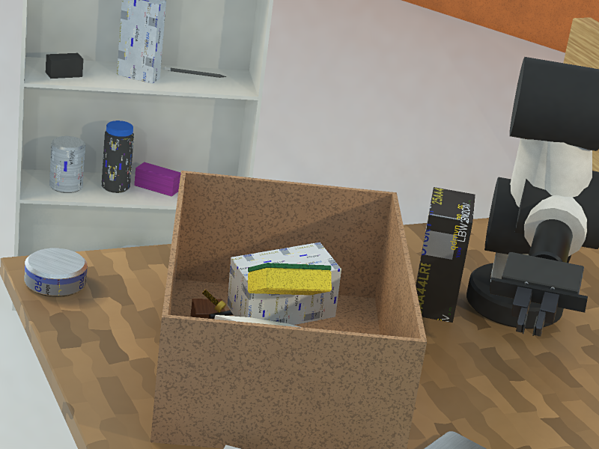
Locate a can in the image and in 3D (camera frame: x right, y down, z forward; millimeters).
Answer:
(55, 272), at (-331, 66, 1870)

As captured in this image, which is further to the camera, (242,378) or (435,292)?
(435,292)

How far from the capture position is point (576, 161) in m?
1.84

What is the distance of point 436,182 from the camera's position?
4073 millimetres

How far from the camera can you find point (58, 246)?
3.25 meters

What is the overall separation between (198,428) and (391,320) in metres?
0.33

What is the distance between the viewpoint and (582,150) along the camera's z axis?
1842 millimetres

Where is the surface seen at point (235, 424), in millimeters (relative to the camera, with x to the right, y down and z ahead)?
(-74, 233, 1601)

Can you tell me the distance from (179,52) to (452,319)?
4.378 ft

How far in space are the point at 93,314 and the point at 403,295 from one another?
43.0cm

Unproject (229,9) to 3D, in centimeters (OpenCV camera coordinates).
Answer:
(-15.5, -47.7, 305.1)

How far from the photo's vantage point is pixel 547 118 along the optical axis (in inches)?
70.81

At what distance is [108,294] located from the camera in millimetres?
1905

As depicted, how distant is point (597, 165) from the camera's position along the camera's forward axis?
3750mm

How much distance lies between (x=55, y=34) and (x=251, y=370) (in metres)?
1.63

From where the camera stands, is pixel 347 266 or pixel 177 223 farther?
pixel 347 266

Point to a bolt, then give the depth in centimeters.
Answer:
(215, 301), 179.9 centimeters

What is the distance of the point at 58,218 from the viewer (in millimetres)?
3218

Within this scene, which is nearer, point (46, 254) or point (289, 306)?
point (289, 306)
